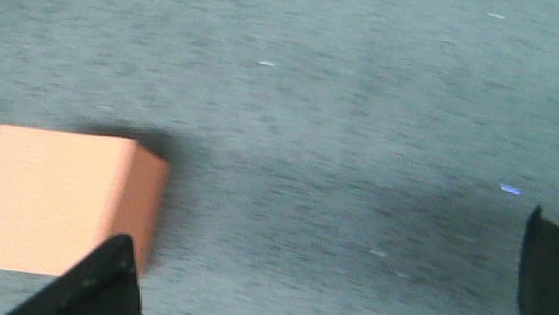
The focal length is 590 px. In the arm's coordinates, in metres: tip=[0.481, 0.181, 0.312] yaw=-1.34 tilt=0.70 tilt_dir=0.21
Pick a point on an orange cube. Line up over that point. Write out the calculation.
Orange cube: pixel (51, 193)
Where the gripper would land: (328, 301)
Error right in the picture ≈ -0.116 m
Error up in the picture ≈ 0.043 m
Picture right, in the arm's axes = (cos(yaw), sin(yaw)) = (cos(-1.34), sin(-1.34)) = (0.229, -0.973)
Picture up, in the arm's axes = (-sin(yaw), cos(yaw)) = (0.973, 0.229)
Move = error right × picture right + error up × picture up = -0.116 × (0.229, -0.973) + 0.043 × (0.973, 0.229) = (0.015, 0.123) m
Goal = tip + move = (0.481, 0.181) + (0.015, 0.123) = (0.496, 0.304) m
Length of the move = √(0.015² + 0.123²) = 0.124 m
Lined up before moving (within 0.02 m)? 0.124 ≥ 0.02, so no
